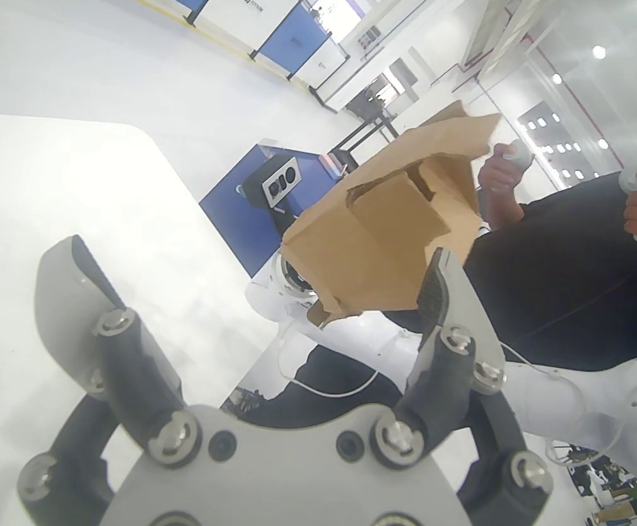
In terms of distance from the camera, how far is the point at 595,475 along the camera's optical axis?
5.20 m

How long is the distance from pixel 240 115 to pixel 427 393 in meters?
3.35

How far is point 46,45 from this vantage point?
1373mm

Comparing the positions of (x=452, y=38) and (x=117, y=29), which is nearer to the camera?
(x=117, y=29)

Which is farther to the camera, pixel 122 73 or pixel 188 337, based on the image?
pixel 122 73

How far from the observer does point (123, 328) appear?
7.2 centimetres

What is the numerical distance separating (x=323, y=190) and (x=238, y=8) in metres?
3.87

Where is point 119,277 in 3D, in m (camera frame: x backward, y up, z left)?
(-0.453, -0.025, 0.317)

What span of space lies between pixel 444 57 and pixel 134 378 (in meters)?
7.88

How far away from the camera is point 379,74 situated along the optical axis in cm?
608.9

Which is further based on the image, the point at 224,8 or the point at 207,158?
the point at 224,8

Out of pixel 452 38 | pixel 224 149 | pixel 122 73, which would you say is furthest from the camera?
pixel 452 38

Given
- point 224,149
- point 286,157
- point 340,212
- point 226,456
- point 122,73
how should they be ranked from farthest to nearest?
point 224,149 → point 122,73 → point 286,157 → point 340,212 → point 226,456

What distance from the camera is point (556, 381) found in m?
0.41

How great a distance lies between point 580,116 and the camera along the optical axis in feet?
18.55

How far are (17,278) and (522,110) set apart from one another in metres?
8.01

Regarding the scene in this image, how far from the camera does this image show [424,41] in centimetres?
584.5

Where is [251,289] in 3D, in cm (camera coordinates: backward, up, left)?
(-43.7, -3.9, 9.7)

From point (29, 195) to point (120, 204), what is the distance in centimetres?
14.0

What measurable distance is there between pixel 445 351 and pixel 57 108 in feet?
6.39

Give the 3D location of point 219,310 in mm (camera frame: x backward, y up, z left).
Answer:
(-588, -94, 194)

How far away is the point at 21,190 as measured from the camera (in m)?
0.39

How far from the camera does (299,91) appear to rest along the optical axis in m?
5.49
